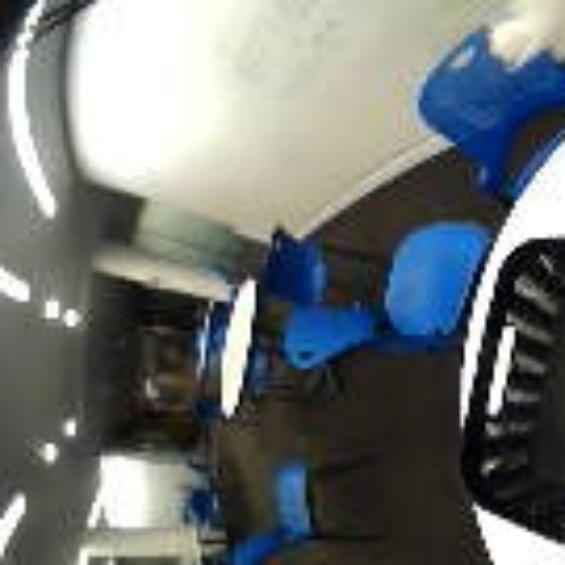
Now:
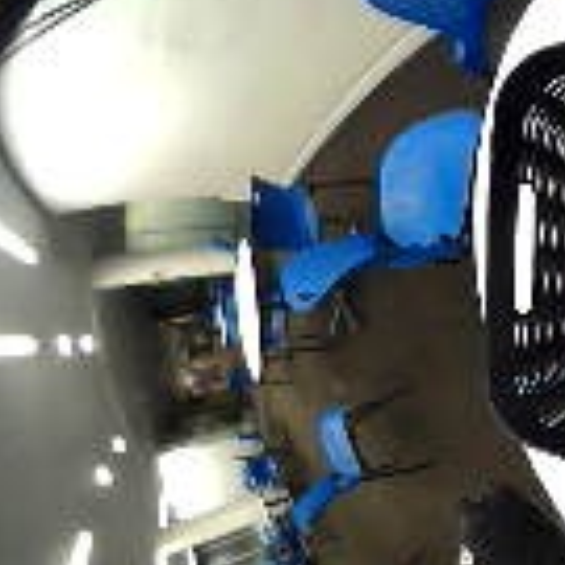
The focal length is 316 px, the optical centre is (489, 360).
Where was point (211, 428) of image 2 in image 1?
[161, 448]
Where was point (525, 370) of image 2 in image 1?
[489, 456]
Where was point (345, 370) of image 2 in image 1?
[313, 428]
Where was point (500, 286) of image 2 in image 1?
[482, 395]
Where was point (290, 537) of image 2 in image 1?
out of view
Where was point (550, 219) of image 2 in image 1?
[525, 351]
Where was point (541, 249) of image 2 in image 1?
[514, 372]
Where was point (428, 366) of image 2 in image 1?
[398, 442]
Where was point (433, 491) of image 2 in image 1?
out of view
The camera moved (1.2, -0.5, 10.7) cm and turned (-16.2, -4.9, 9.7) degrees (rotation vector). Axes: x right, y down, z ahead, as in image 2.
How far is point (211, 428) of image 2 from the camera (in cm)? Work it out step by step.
Same point in image 1: (161, 448)
Lens distortion: too large to triangulate
Depth ≈ 481.7 cm
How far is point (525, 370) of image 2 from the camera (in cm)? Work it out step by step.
Same point in image 1: (489, 456)
Lens distortion: small
With the camera's turn undone = (489, 456) rotated by (16.2, 4.9, -9.7) degrees = (524, 361)
Disparity in y = 361 - 370 = -9 px, too small to triangulate
Depth ≈ 27.5 cm
